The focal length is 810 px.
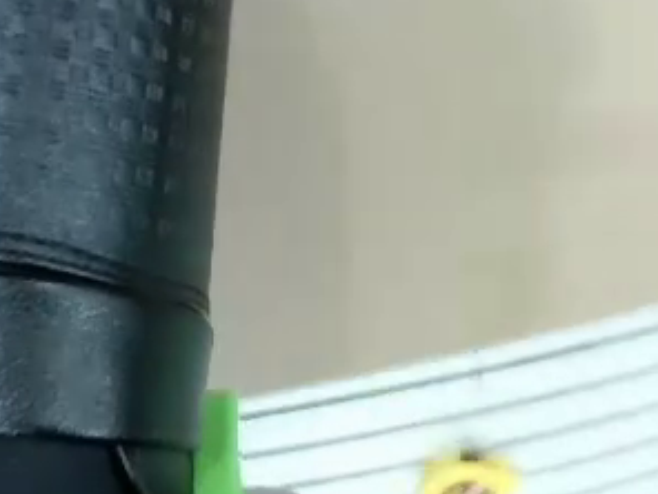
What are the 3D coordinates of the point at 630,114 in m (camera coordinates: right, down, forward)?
(0.110, -0.046, 0.276)

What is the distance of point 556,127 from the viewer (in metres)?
0.277

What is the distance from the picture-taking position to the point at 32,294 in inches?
3.91

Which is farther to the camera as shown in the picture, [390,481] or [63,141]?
[390,481]

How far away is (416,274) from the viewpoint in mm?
297

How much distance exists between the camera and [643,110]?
276 mm

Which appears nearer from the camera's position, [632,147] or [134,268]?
[134,268]

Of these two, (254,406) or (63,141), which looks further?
(254,406)

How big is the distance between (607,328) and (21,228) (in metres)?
0.435

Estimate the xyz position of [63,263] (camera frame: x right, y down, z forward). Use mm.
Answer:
(-34, 2, 102)

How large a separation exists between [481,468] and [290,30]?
1.079 ft

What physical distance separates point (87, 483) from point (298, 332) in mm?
204

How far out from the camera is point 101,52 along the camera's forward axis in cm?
10.4

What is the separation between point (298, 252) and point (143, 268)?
181mm

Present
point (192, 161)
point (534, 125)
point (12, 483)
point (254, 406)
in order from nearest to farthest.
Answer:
point (12, 483) → point (192, 161) → point (534, 125) → point (254, 406)

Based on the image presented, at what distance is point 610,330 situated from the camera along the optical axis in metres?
0.477

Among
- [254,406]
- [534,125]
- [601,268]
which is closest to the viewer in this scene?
[534,125]

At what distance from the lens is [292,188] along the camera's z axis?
279 millimetres

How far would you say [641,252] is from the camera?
30.1 centimetres

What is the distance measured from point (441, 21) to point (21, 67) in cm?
18.4

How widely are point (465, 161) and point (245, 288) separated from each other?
9.1 centimetres

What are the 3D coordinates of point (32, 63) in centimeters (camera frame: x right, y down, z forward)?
(-3.8, -2.4, 9.9)

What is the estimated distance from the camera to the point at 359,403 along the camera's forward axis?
1.594 ft
